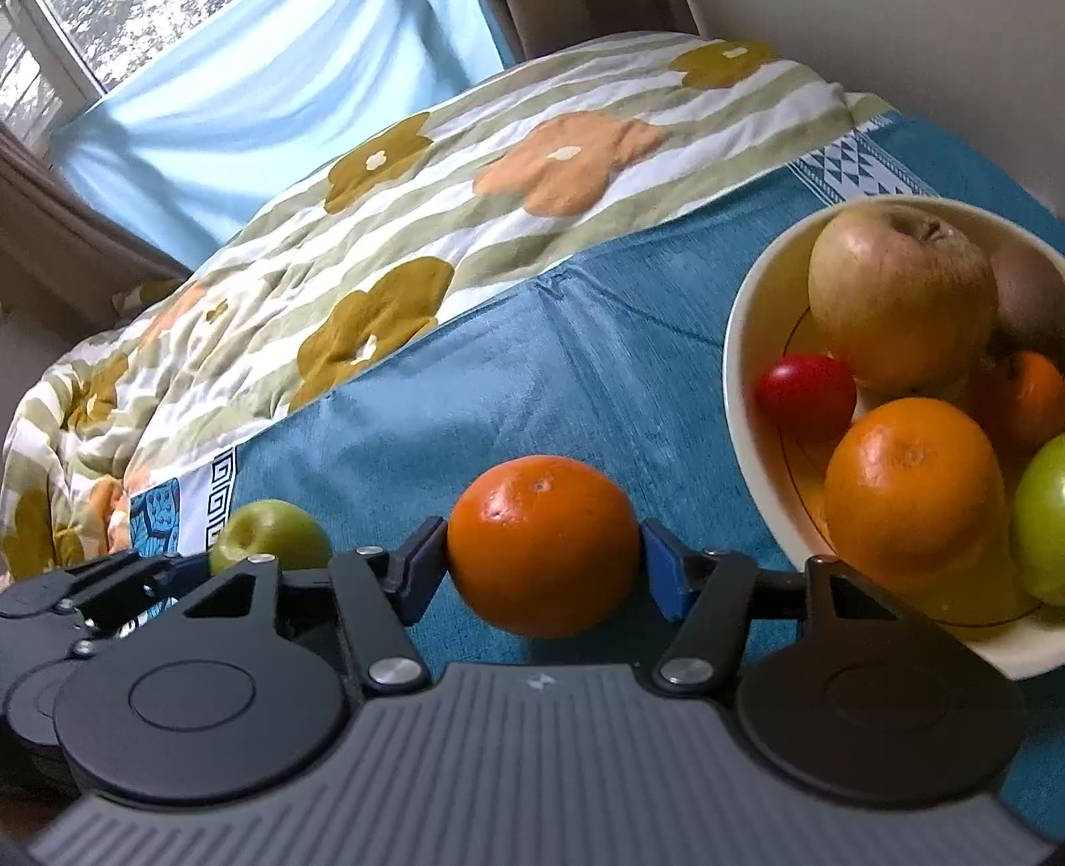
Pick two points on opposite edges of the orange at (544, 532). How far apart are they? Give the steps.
True span ≈ 5.0 cm
Endpoints: (544, 455), (544, 639)
Apparent span = 639 - 455 = 184 px
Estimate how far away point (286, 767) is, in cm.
3.6
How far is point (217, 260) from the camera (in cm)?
94.7
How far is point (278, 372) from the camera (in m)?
0.657
